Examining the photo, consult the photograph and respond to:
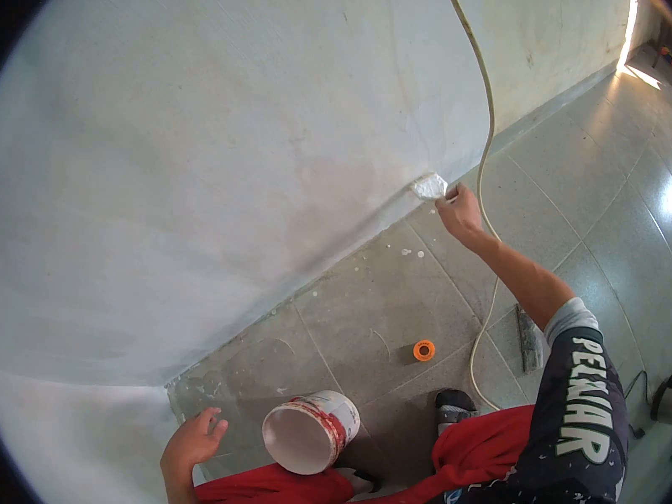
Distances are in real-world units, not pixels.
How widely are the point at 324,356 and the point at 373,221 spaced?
38.3cm

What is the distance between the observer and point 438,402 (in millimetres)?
500

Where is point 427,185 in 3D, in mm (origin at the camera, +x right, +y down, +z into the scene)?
(200, -147, 531)

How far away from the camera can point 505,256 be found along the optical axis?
1.106ft

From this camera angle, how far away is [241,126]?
275mm

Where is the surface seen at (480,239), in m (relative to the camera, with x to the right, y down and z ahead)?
(0.235, -0.021, 0.373)

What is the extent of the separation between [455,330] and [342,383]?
327 millimetres

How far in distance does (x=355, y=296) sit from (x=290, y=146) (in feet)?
1.483

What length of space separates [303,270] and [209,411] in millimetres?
417

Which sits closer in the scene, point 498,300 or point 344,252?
point 498,300

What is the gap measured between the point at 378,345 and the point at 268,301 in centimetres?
32.8

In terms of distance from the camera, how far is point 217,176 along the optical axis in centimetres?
31.6

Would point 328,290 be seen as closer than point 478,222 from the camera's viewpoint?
No

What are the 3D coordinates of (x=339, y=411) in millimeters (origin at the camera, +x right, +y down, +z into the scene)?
(3, 374, 526)

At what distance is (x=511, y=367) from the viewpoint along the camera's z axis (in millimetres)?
477

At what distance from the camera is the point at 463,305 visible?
1.882 ft

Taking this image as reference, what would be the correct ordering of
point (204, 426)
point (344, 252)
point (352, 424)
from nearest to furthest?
point (204, 426) → point (352, 424) → point (344, 252)

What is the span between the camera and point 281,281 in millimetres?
652

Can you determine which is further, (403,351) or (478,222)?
(403,351)

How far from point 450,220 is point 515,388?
0.461 meters

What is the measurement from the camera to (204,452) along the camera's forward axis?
0.890ft

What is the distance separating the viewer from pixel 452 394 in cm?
48.5

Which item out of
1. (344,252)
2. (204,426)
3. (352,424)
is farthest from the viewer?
(344,252)
